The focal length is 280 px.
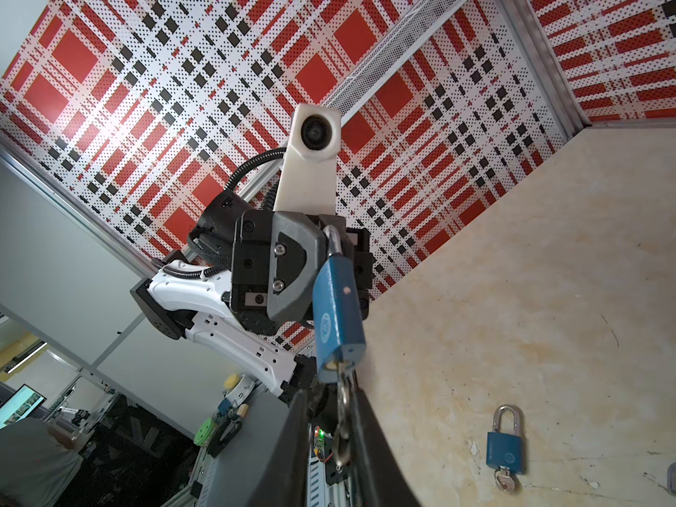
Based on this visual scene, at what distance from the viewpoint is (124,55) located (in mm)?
582

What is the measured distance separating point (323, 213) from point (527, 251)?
483 millimetres

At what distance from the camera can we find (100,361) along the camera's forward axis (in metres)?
0.862

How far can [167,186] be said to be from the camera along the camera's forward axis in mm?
689

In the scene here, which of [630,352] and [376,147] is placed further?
[376,147]

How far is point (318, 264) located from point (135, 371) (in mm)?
1052

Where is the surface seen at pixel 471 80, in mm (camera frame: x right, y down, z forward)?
(309, -380, 672)

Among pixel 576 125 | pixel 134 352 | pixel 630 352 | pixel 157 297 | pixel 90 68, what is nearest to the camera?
pixel 630 352

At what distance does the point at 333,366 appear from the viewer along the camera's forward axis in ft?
0.348

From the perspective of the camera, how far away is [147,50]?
0.584 m

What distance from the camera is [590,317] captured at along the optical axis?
39.3 centimetres

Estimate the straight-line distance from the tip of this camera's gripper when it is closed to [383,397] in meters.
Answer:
0.492

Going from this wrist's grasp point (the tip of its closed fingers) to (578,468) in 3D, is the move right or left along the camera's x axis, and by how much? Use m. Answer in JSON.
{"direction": "right", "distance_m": 0.250}

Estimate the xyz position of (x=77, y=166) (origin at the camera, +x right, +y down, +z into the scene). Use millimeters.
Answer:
(-626, -195, 648)

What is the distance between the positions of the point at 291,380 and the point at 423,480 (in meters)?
0.234

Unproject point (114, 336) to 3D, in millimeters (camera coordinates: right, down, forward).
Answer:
(-677, 234, 833)

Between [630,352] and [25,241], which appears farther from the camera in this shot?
[25,241]

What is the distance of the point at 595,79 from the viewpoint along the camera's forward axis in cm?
60.8

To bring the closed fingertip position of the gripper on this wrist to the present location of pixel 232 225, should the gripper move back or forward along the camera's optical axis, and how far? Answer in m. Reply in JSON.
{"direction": "forward", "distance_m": 0.167}

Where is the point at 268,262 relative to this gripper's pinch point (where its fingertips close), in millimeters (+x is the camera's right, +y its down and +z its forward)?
(-43, -43, 99)

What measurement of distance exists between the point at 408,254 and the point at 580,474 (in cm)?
54.8

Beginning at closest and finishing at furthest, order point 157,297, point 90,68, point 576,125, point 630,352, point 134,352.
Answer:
point 630,352 < point 157,297 < point 90,68 < point 576,125 < point 134,352

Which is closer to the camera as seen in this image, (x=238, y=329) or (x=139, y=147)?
(x=238, y=329)

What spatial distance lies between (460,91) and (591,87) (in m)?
0.259

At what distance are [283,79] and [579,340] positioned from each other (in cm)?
69.1

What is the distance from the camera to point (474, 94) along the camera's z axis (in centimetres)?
68.3

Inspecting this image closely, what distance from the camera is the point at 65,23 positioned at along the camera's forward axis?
0.553m
